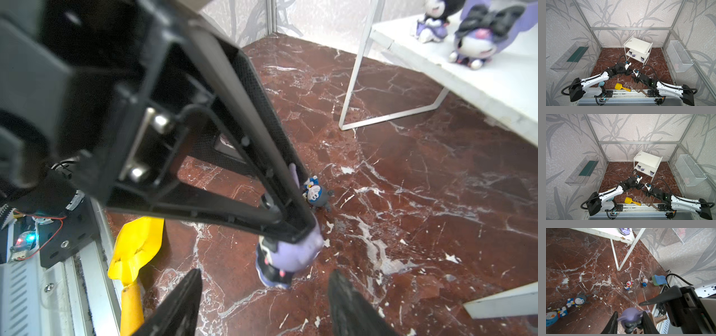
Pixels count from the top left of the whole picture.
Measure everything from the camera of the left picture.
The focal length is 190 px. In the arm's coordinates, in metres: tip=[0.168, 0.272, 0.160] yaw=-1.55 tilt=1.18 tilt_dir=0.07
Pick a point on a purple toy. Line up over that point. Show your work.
Purple toy: at (291, 255)
Where the gripper would land: (277, 313)
Gap right in the picture ≈ 0.016 m
Gap up in the picture ≈ 0.007 m
Picture right, in the arm's axes = (cos(yaw), sin(yaw)) = (cos(-1.55), sin(-1.55)) = (0.021, -1.000)
Picture up, in the arm's axes = (-sin(yaw), cos(yaw)) = (1.000, 0.021)
Move = gap right × picture right + gap up × picture up = 0.016 × (0.021, -1.000) + 0.007 × (1.000, 0.021) = (0.007, -0.016) m
Goal = tip + move = (0.168, 0.272) + (0.007, -0.016) = (0.175, 0.256) m
Length of the move = √(0.007² + (-0.016)²) = 0.017 m
Lined up before moving (within 0.02 m)? 0.017 < 0.02, so yes
